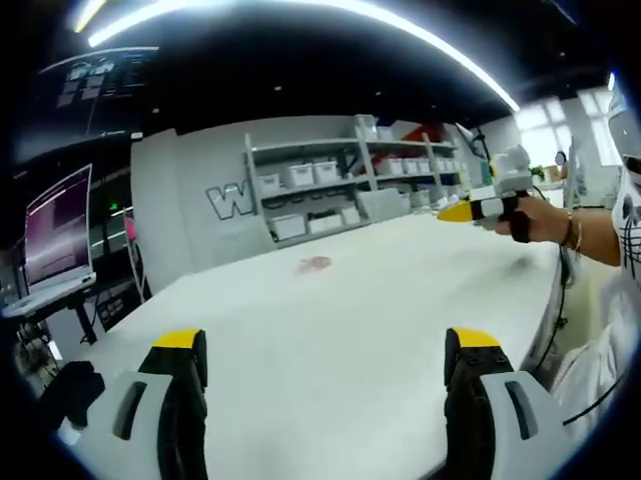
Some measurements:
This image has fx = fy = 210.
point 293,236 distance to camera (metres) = 2.65
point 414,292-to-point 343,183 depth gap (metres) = 2.33
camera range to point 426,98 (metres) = 3.03
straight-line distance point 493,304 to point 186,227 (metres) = 2.98
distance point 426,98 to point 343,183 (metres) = 2.65
